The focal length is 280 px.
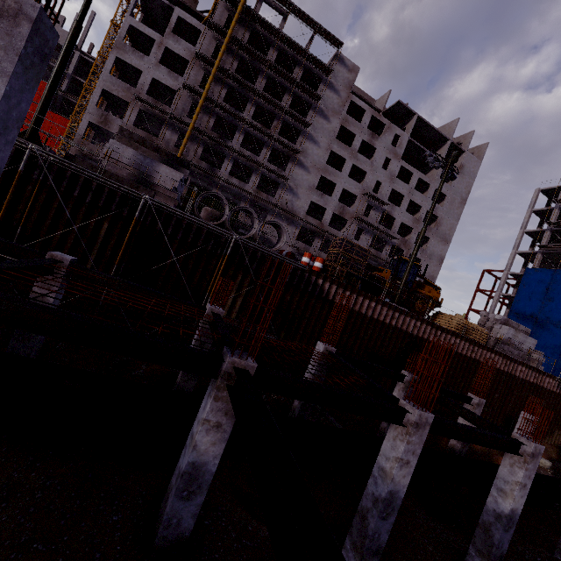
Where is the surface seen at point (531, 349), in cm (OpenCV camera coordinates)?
(2108, 578, 2355)

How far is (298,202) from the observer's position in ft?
132

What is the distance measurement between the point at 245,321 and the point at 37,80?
5115 millimetres

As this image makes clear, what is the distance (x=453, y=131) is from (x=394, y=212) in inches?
718

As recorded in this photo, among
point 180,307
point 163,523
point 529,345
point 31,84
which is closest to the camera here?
point 31,84

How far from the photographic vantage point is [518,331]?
23.2 metres

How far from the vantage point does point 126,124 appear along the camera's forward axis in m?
32.5

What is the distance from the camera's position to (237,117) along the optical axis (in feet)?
117

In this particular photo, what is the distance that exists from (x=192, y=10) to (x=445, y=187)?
1820 inches

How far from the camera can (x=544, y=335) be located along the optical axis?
4019 cm

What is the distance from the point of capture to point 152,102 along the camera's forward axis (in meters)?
31.8

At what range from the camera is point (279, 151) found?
38875 mm

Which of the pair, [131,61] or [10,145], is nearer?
[10,145]

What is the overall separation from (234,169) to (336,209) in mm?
16519

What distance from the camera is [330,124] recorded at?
1598 inches

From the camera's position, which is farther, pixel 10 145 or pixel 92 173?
pixel 92 173

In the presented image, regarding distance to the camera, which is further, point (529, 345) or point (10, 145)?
point (529, 345)

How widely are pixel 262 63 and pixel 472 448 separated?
45209mm

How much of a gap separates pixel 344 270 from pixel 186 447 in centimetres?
1386

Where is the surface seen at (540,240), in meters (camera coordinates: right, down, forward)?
(47.05, -7.22, 50.78)

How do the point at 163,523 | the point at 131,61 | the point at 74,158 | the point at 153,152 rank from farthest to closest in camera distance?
1. the point at 131,61
2. the point at 153,152
3. the point at 74,158
4. the point at 163,523

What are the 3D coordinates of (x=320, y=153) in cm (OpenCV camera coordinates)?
(577, -1833, 4059)

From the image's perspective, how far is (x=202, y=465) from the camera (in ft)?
17.6
